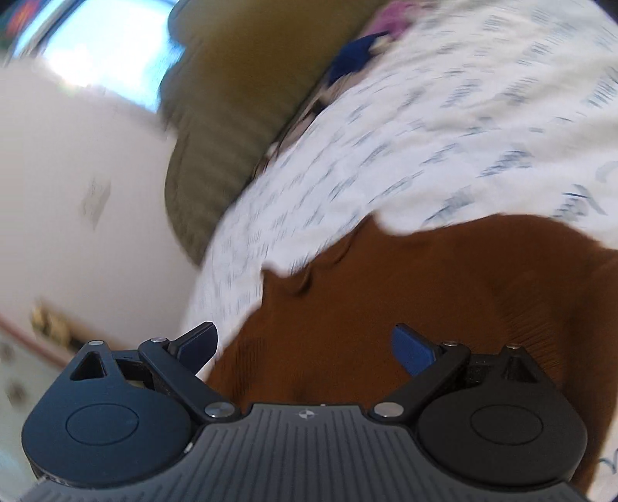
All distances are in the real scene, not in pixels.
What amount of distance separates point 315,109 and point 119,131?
77.8 cm

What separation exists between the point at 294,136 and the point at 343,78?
257 mm

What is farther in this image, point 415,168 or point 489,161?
point 415,168

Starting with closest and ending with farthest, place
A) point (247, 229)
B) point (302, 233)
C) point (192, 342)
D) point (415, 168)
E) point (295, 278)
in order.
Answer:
point (192, 342), point (415, 168), point (295, 278), point (302, 233), point (247, 229)

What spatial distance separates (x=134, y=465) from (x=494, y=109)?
28.8 cm

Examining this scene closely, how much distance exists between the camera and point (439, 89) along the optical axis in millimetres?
253

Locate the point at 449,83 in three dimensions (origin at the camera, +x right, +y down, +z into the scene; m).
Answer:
(0.159, -0.192, 0.242)

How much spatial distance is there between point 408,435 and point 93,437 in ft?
0.210

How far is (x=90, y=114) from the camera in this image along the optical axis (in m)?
0.819

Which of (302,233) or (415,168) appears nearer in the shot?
(415,168)

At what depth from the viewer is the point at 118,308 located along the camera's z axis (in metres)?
0.998

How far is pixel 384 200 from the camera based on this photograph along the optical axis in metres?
0.254

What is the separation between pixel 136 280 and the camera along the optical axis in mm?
1017

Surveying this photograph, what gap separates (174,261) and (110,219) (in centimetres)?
32.3

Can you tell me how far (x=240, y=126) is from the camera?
102.2cm

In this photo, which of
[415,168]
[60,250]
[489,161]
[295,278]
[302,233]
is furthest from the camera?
[60,250]

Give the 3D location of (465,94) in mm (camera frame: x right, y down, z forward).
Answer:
(158, -161, 215)

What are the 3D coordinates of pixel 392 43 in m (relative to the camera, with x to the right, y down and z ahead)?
(0.260, -0.637, 0.644)

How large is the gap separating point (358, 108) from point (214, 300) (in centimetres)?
40.1

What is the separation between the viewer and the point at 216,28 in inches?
34.49

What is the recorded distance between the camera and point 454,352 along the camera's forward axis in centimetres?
8.1

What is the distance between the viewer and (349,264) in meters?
0.251

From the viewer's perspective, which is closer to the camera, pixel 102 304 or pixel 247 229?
pixel 247 229
